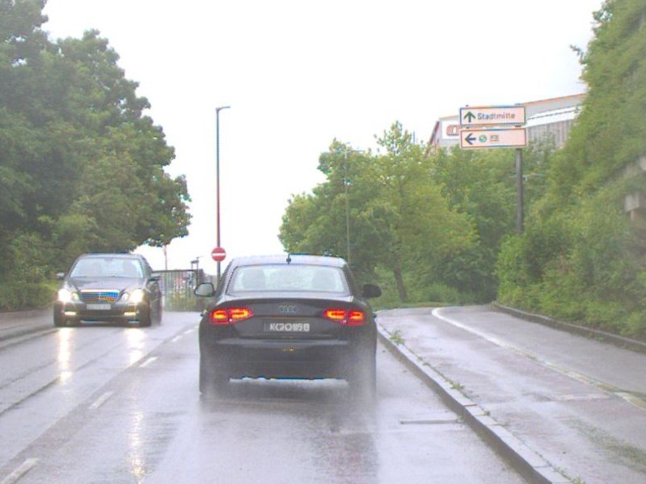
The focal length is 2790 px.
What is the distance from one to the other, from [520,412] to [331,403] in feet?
11.7

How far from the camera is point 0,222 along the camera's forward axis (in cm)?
5912

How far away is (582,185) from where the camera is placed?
58394 millimetres

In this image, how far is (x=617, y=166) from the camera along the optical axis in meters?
50.5

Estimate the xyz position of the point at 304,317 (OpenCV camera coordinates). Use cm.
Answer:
(-18, 71, 2646)

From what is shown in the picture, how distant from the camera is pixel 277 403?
85.7ft

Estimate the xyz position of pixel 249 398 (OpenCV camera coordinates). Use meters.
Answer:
(-0.69, 1.48, 26.43)

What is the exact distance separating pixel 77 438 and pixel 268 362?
17.7ft

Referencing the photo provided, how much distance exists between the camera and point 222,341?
2683 cm

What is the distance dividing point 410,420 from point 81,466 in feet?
16.2

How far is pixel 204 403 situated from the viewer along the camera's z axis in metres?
26.5

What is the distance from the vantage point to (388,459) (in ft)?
87.0

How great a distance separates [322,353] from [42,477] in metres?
8.72

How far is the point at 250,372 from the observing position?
86.9 ft

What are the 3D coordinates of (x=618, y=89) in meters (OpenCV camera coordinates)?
(6.05, -3.12, 57.23)

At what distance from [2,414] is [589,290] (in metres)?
22.8

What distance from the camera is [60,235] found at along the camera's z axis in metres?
74.3
